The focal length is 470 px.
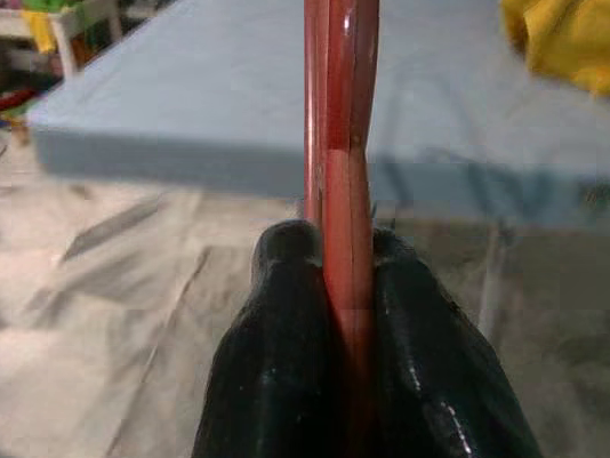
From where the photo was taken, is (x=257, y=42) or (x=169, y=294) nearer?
(x=257, y=42)

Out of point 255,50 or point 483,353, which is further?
point 255,50

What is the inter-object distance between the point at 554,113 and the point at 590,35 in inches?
3.49

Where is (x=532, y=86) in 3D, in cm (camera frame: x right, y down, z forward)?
(20.3, -12.8, 41.2)

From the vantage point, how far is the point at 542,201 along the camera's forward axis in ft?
0.999

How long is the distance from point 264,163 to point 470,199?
0.455 feet

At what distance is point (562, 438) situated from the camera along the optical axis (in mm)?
910

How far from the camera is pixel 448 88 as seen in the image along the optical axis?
0.400 meters

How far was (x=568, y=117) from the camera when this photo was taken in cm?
36.4

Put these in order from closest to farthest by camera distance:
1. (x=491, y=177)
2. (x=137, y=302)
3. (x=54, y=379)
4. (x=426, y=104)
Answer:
(x=491, y=177)
(x=426, y=104)
(x=54, y=379)
(x=137, y=302)

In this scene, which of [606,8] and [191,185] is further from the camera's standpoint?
[606,8]

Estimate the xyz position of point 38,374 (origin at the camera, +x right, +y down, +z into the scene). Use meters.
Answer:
(-0.548, 0.298, 0.968)

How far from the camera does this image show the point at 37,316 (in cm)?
107.7

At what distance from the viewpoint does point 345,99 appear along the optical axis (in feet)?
0.253

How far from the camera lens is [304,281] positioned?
2.74 inches

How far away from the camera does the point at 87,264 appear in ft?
3.955

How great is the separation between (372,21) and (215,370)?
61mm

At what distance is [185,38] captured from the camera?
0.475 m

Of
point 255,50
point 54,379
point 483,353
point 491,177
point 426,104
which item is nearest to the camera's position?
point 483,353

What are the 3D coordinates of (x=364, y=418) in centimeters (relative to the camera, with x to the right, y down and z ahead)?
(0.8, 2.6, 6.5)

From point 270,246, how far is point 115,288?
116.8 centimetres

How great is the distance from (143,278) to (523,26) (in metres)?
1.008

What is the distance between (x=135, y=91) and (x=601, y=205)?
34.2 centimetres
